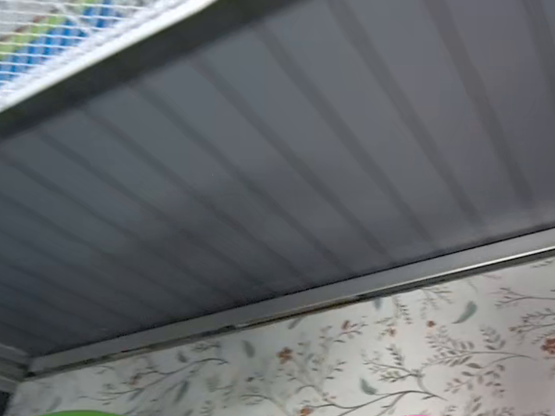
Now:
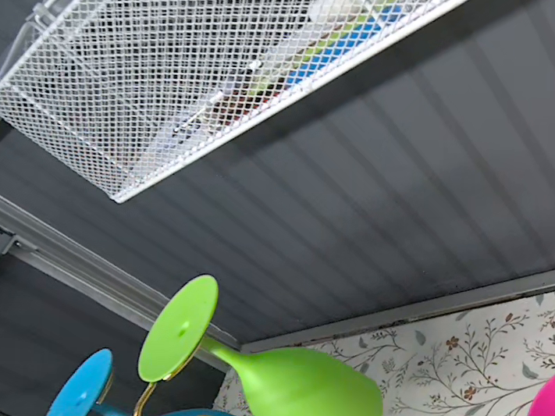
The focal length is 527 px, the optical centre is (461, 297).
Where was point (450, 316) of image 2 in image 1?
[282, 323]
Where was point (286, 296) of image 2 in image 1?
[81, 305]
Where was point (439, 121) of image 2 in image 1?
[235, 115]
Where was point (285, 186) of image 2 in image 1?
[47, 186]
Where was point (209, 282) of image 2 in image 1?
out of view
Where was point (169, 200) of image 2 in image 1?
out of view
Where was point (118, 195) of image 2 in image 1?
out of view
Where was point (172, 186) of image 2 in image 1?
out of view
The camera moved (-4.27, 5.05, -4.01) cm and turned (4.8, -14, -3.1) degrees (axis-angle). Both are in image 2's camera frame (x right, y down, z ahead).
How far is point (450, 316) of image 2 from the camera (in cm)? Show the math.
Same point in image 1: (282, 323)
Lens distortion: small
Without the rotation = (282, 323) rotated by (-4.8, 14, 3.1) degrees = (414, 359)
Parallax in y = 359 - 316 = 43 px
Pixels from centre = 359 - 297 = 62 px
Depth = (focal length * move down - pixels from centre * move ahead) / parallax = (527 * 5.05 - 62 * (-4.01)) / 43 = (2661.35 - (-248.62)) / 43 = 2909.97 / 43 = 67.7 cm
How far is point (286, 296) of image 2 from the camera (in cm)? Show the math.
Same point in image 1: (81, 305)
Lens distortion: small
Without the rotation = (81, 305) rotated by (-4.8, 14, 3.1) degrees = (248, 331)
Parallax in x = 248 - 286 = -38 px
Pixels from centre = 248 - 461 = -213 px
Depth = (focal length * move right - pixels from centre * move ahead) / parallax = (527 * (-4.27) - (-213) * (-4.01)) / (-38) = (-2250.29 - 854.13) / (-38) = -3104.42 / (-38) = 81.7 cm
